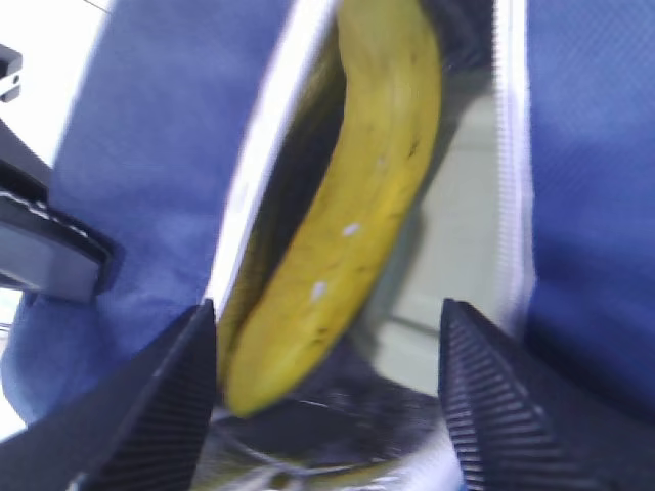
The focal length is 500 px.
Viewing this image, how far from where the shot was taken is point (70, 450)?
63 millimetres

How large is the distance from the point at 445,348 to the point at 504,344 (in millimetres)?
19

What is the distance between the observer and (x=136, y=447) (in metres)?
0.07

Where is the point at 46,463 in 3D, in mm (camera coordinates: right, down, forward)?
(-34, 28, 60)

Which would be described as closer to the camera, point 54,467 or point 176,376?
point 54,467

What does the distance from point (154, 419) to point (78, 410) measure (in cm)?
1.1

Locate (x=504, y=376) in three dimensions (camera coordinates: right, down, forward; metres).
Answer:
(0.029, 0.025, 0.085)

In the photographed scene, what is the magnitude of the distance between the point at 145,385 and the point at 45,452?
0.02 meters

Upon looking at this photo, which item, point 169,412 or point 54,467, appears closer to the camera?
point 54,467

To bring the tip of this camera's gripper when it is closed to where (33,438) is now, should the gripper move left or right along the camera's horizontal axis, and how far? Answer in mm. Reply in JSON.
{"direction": "left", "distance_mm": 38}

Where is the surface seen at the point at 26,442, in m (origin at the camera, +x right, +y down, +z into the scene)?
(-0.040, 0.028, 0.066)

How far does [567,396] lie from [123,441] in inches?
2.57

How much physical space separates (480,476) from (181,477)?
56 millimetres

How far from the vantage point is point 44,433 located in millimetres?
68

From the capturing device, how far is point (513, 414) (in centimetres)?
7.8

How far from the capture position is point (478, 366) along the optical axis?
0.307 feet

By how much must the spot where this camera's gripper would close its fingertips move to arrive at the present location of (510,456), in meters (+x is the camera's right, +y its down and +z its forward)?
(0.029, 0.010, -0.042)

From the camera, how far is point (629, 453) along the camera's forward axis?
0.06 m

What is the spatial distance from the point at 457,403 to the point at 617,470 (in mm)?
48

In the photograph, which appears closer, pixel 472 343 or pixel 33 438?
pixel 33 438

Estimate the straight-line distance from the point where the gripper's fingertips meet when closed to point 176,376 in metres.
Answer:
0.04

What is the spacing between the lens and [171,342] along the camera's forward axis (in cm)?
9.5

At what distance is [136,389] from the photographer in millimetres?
80

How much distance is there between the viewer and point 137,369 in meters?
0.09
